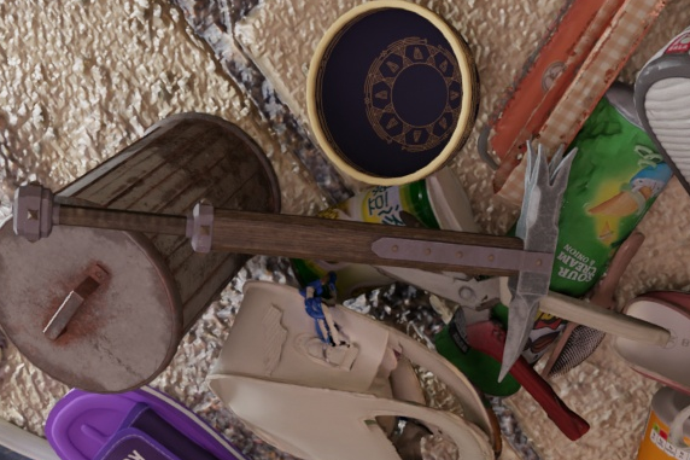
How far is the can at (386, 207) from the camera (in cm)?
77.0
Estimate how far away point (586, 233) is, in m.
0.698
